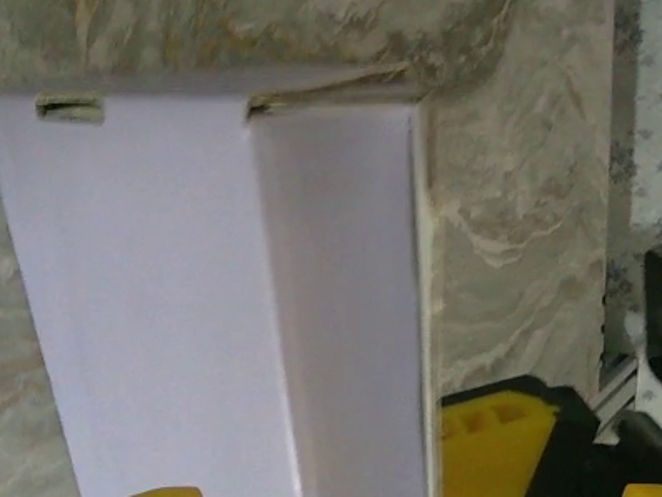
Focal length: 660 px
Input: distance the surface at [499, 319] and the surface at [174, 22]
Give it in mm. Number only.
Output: 280
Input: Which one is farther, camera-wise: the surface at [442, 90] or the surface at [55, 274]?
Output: surface at [442, 90]
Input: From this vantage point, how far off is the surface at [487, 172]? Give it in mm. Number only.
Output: 394
